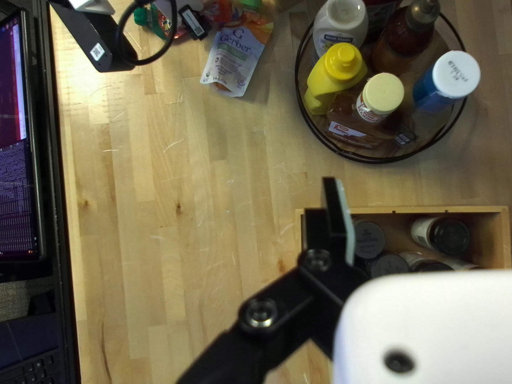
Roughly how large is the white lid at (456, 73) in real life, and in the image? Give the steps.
Physical size ≈ 4.2 cm
Edge pixels: (456, 50), (456, 98)
Size in pixels = 98 - 50 = 48 px
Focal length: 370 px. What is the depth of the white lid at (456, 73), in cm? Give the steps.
Depth = focal length * physical size / size in pixels = 370 * 4.2 / 48 = 32.4 cm
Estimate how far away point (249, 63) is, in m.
0.539
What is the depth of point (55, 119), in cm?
54.9
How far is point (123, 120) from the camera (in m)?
0.551
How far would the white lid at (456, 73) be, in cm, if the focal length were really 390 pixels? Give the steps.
Depth = focal length * physical size / size in pixels = 390 * 4.2 / 48 = 34.1 cm
